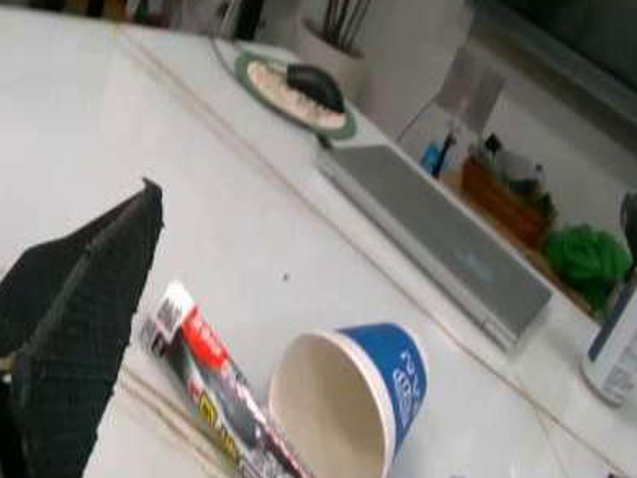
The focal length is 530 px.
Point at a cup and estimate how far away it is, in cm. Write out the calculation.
Location: (347, 387)
Edge pixels: (274, 372), (406, 433)
Size in the image = sqrt((406 - 274)**2 + (433 - 372)**2) = 145 px
Real size ~ 9.0 cm
Distance from the camera = focal length * real size / size in the image = 530 * 9.0 / 145 = 32.9 cm
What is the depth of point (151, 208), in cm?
11.3
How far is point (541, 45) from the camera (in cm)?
220.0
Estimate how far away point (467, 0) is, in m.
2.38
